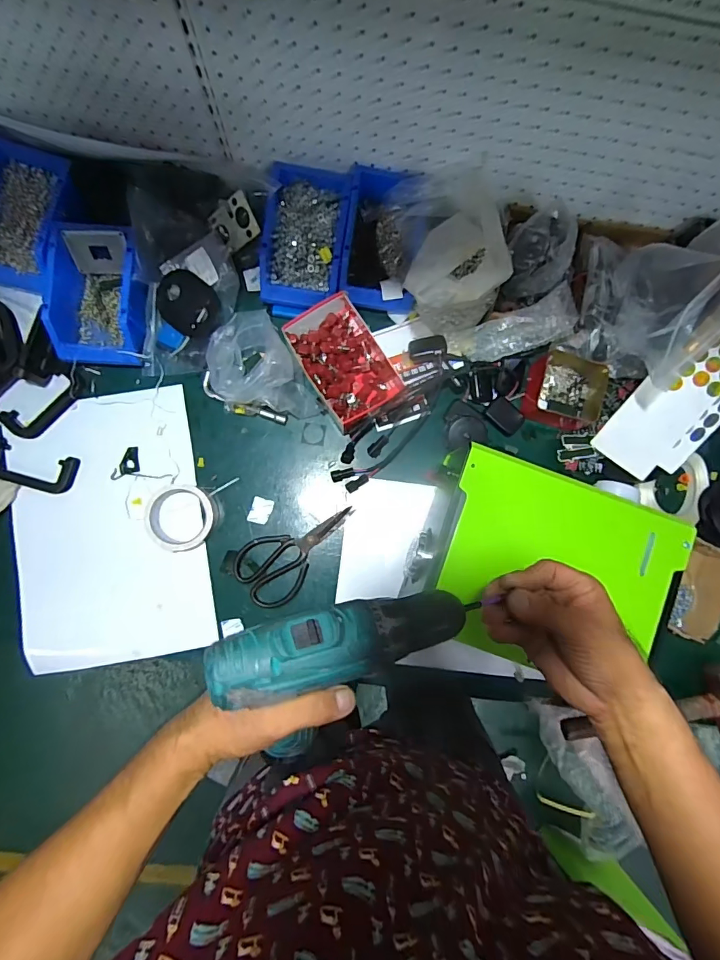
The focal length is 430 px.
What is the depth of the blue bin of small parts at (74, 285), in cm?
62.7
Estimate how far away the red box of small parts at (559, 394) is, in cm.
66.9
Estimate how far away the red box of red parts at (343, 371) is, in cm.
64.4
